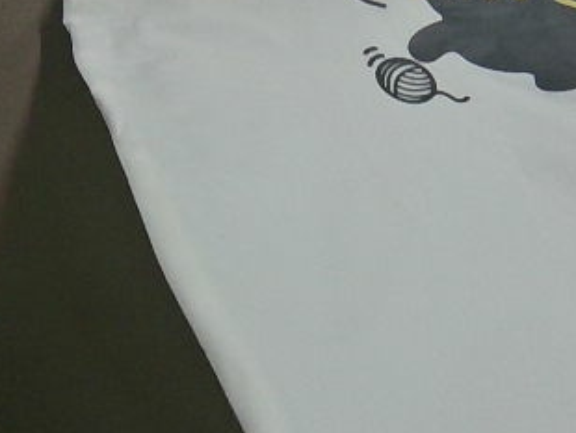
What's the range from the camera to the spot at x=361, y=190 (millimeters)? 363 mm
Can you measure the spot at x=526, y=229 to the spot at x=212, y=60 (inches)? 6.2 in
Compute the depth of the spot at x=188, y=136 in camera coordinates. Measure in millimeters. 373 mm
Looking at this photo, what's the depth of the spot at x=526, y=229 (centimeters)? 36.7 cm
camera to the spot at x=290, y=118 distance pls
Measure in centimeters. 38.2 cm
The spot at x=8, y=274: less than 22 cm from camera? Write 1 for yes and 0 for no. 0
